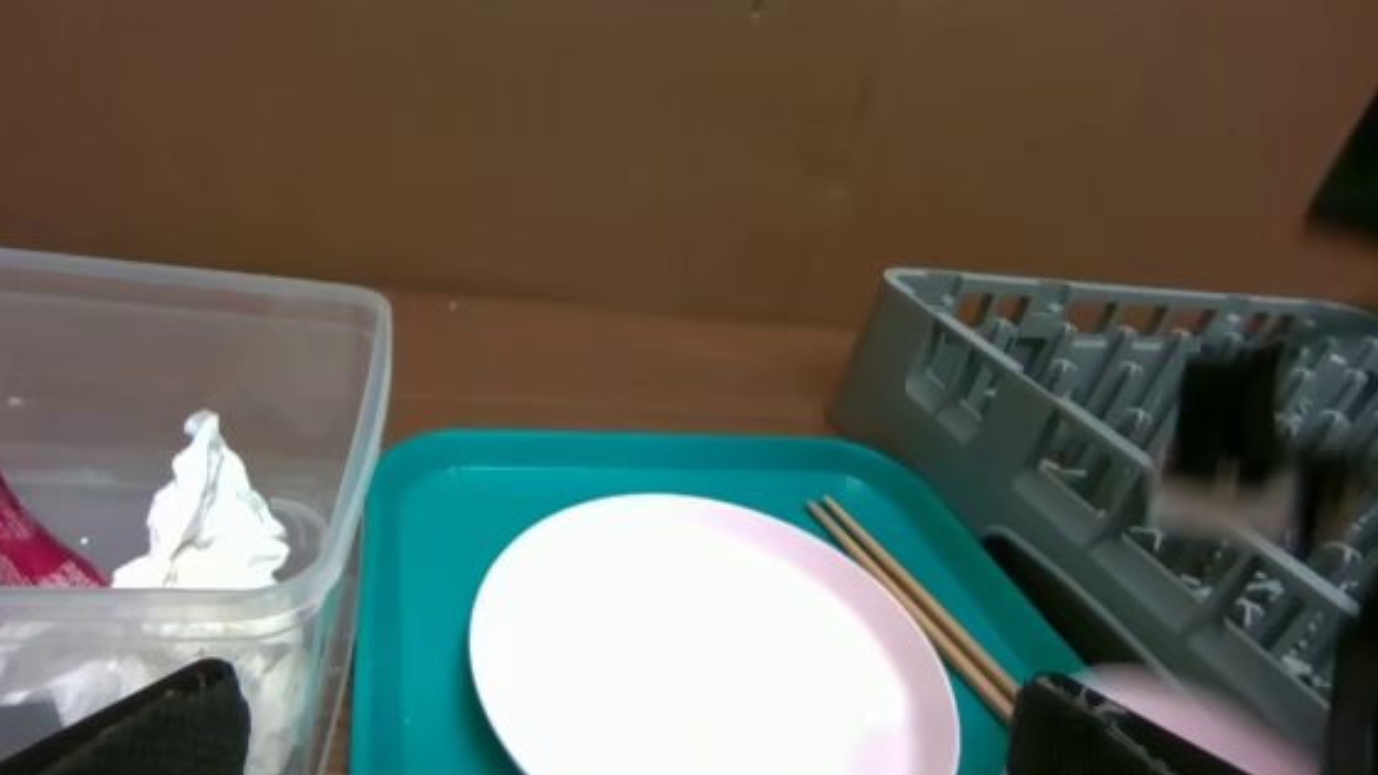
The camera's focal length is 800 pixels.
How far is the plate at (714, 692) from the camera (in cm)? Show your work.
Actual size ~ 18.0 cm
Edge pixels: (476, 681), (946, 675)
Size in the image = sqrt((946 - 476)**2 + (681 - 675)**2) = 470 px
Distance from the camera = focal length * actual size / size in the image = 800 * 18.0 / 470 = 30.6 cm
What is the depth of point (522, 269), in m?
0.60
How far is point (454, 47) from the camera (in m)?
0.51
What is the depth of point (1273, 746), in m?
0.28
